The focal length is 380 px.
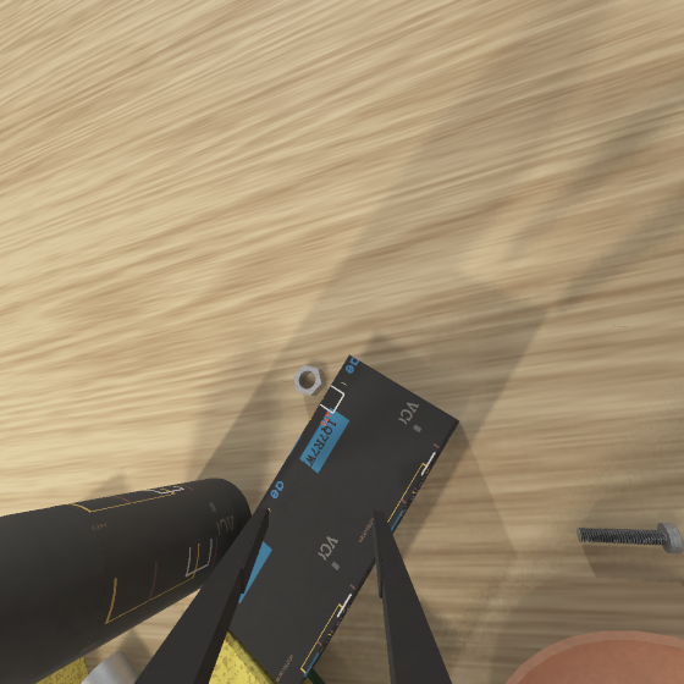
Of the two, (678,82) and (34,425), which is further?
(34,425)

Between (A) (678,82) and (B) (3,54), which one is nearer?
(A) (678,82)

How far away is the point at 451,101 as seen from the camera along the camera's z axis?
24.1 cm

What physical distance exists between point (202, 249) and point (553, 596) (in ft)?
0.951

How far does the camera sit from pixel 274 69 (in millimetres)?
297

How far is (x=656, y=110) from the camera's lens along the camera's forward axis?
200 mm

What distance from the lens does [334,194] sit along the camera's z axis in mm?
254

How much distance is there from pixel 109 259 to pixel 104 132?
0.133m

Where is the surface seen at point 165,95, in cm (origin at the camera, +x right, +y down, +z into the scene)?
(-15.4, -21.4, 33.2)

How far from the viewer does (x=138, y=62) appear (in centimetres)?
35.4

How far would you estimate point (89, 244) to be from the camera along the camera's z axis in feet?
1.054

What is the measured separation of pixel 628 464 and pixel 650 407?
0.092ft

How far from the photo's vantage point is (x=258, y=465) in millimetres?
229

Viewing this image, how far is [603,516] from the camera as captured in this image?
17.1 cm

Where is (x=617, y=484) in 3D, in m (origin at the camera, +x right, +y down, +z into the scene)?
(0.124, 0.064, 0.172)

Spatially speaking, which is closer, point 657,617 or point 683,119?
point 657,617

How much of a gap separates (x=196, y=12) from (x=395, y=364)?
1.219ft
